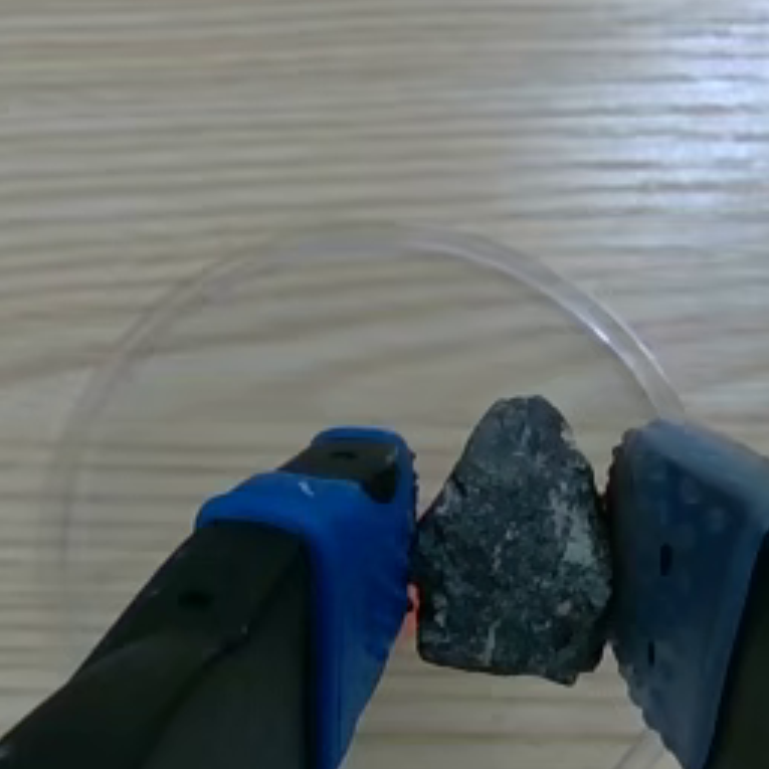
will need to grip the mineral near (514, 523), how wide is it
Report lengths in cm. 2.2 cm
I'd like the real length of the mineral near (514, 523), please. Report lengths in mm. 33 mm
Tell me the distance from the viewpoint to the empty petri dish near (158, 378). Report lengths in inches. 6.7 in
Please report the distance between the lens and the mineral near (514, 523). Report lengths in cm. 13.4 cm
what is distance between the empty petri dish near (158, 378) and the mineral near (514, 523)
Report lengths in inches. 2.5 in
